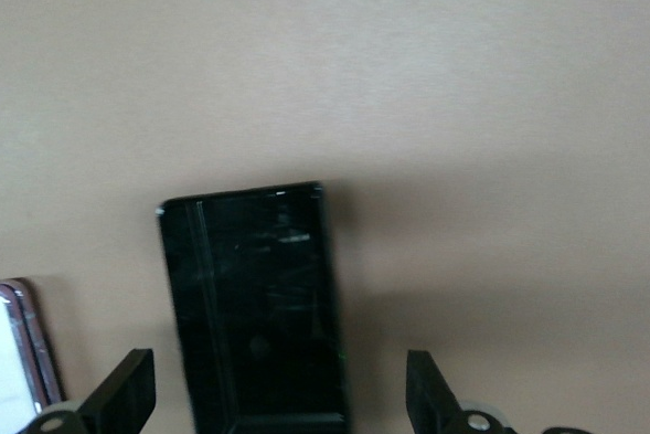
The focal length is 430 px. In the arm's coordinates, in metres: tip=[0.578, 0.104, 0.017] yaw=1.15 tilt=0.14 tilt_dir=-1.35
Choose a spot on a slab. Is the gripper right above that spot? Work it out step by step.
Slab: at (256, 315)
Going straight down, the gripper lands at: (284, 349)
Gap right in the picture ≈ -0.011 m
Gap up in the picture ≈ 0.014 m
Picture right, in the arm's axes = (cos(yaw), sin(yaw)) = (cos(1.15), sin(1.15)) = (0.408, 0.913)
Picture up, in the arm's axes = (-sin(yaw), cos(yaw)) = (-0.913, 0.408)
Move = gap right × picture right + gap up × picture up = -0.011 × (0.408, 0.913) + 0.014 × (-0.913, 0.408) = (-0.017, -0.004) m
Goal = tip + move = (0.578, 0.104) + (-0.017, -0.004) = (0.561, 0.100) m
Distance to move = √((-0.017)² + (-0.004)²) = 0.017 m
Lined up (within 0.02 m)? 0.017 < 0.02, so yes
